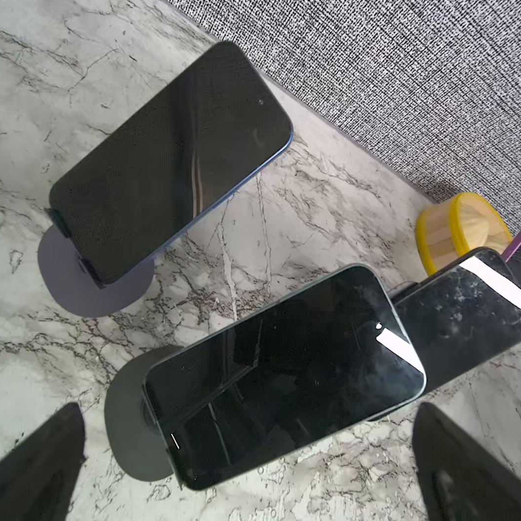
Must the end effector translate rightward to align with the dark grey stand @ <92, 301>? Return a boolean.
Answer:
false
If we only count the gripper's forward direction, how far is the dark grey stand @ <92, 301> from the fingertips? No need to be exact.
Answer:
about 14cm
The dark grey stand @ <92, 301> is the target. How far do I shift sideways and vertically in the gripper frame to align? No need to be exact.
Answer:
left by 11cm / down by 7cm
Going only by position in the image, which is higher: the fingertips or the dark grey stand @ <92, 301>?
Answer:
the dark grey stand @ <92, 301>
